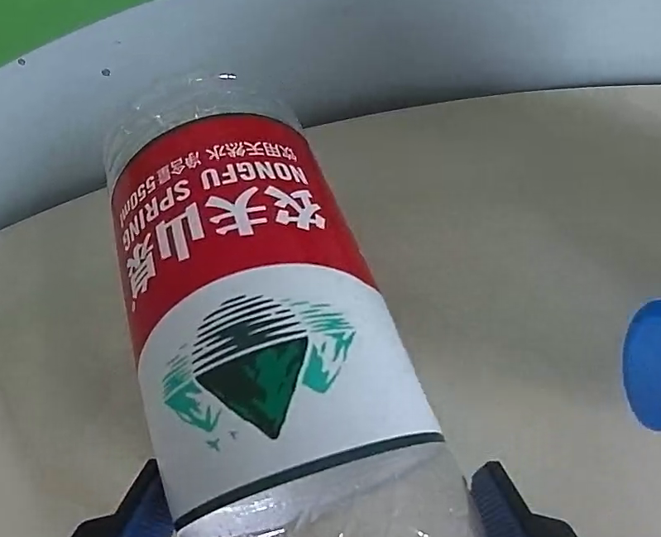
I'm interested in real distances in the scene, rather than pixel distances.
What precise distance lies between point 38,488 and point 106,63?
179 millimetres

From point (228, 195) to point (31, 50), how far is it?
0.159m

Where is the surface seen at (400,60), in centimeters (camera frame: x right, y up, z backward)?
(3.3, 10.1, -23.0)

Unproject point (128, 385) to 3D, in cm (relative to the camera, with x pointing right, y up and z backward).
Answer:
(-7.1, -3.9, -16.4)

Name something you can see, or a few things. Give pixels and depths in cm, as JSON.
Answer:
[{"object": "cream tabletop", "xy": [571, 205], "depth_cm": 17.7}]

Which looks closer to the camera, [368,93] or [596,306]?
[596,306]

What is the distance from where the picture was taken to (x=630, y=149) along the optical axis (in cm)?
18.8

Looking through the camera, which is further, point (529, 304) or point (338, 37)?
point (338, 37)

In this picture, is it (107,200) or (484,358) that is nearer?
(484,358)

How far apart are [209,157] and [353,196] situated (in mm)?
86

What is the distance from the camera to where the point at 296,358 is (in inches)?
3.35

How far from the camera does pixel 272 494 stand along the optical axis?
74 mm

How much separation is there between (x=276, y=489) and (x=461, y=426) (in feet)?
0.274

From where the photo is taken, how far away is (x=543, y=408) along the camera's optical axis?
141mm

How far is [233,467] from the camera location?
7.7 centimetres

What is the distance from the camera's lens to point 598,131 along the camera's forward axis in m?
0.195

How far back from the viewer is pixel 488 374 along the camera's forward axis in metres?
0.149

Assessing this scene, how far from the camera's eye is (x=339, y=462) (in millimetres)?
76
